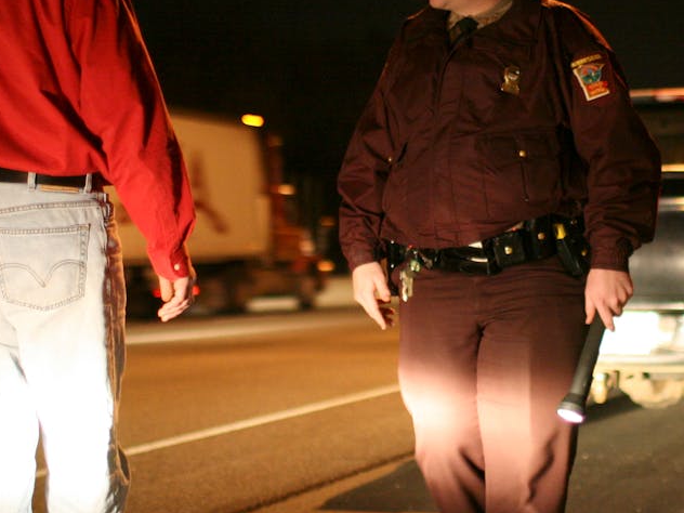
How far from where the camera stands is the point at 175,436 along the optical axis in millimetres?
8742

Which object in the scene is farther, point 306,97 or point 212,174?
point 306,97

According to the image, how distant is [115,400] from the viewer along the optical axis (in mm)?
3506

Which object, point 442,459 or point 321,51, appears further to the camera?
point 321,51

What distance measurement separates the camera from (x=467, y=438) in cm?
384

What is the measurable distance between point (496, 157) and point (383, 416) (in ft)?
20.0

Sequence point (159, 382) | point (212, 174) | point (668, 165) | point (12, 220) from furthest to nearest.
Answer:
point (212, 174) > point (159, 382) > point (668, 165) > point (12, 220)

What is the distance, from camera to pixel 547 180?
374 centimetres

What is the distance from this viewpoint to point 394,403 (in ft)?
34.3

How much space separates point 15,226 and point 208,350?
12883mm

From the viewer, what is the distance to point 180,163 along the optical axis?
350cm

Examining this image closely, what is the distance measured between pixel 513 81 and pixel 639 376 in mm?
3891

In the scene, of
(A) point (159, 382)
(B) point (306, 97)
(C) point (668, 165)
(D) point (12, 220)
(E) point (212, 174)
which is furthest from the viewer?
(B) point (306, 97)

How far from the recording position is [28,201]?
338 centimetres

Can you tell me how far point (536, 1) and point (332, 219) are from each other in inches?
2116

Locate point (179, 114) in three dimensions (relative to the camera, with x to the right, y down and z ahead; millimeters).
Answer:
(-3024, -2647, 26873)

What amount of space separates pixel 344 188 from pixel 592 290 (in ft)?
2.55

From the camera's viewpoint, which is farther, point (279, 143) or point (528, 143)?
point (279, 143)

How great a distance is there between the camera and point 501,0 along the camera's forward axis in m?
3.86

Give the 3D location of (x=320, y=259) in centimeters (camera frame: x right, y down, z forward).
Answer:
(-50, 6, 3481)

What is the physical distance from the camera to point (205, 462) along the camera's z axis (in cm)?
772

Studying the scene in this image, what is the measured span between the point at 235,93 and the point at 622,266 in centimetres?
5852

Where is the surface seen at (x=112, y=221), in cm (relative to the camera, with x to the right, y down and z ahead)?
(-56, -9, 351)
